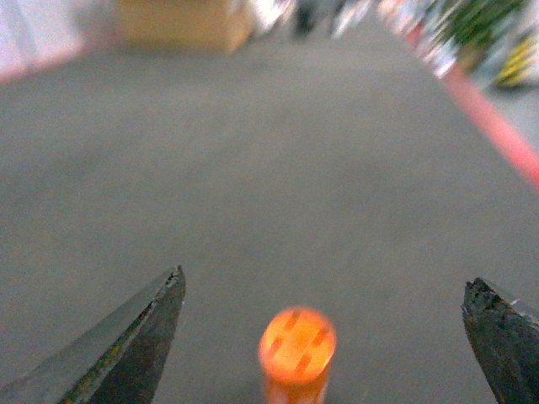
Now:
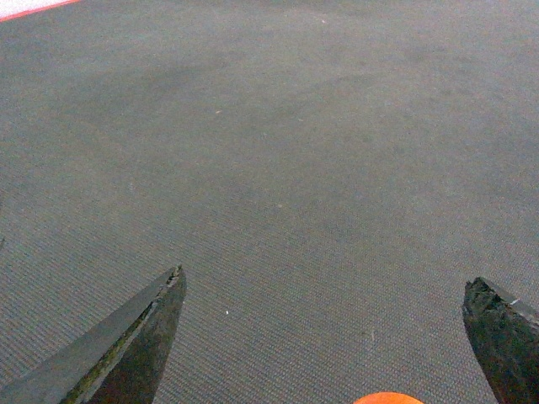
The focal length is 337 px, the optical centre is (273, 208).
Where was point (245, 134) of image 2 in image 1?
[161, 199]
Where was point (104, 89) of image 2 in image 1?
[16, 182]
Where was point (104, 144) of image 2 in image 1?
[36, 229]
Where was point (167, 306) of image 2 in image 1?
on the gripper
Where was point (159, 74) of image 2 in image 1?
[67, 161]
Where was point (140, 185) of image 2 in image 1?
[83, 255]
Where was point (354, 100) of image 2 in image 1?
[241, 159]
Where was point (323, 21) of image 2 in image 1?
[202, 99]
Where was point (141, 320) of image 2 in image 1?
on the gripper
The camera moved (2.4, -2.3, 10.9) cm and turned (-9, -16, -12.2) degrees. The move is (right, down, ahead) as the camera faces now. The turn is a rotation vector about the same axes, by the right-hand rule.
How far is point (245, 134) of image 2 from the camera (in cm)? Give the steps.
Match in image 1: (161, 199)
Lens distortion: small
Corrected for the turn = (161, 199) rotated by (9, 16, 12.2) degrees = (267, 134)
Parallax in x = 267 − 245 = 22 px
Pixels from centre = 267 − 273 = -6 px
Depth = (focal length × move right − pixels from centre × move ahead) / parallax = (337 × 2.4 − (-6) × 10.9) / 22 = (808.8 − (-65.4)) / 22 = 874.2 / 22 = 39.7 cm
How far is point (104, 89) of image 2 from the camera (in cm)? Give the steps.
Match in image 1: (16, 182)
Lens distortion: small
Corrected for the turn = (16, 182) rotated by (9, 16, 12.2) degrees = (150, 97)
Parallax in x = 150 − 104 = 46 px
Pixels from centre = 150 − 273 = -123 px
Depth = (focal length × move right − pixels from centre × move ahead) / parallax = (337 × 2.4 − (-123) × 10.9) / 46 = (808.8 − (-1340.7)) / 46 = 2149.5 / 46 = 46.7 cm
